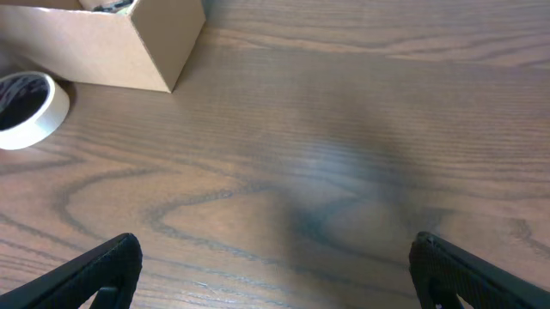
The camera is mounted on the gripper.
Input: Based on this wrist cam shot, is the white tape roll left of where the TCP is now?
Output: Yes
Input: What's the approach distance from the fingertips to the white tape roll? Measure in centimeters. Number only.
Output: 20.1
